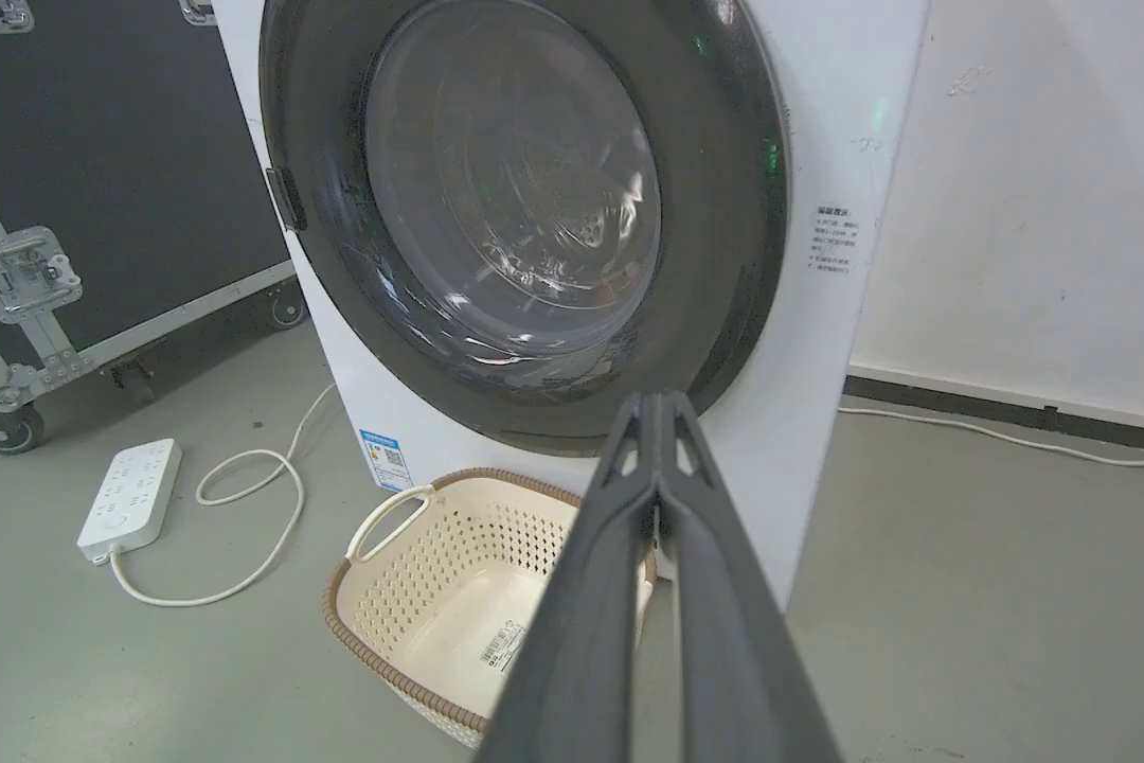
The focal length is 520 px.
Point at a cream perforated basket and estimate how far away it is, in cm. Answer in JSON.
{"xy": [432, 597], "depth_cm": 63.2}
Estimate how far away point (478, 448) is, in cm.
64.1
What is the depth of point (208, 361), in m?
1.17
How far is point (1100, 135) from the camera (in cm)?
68.6
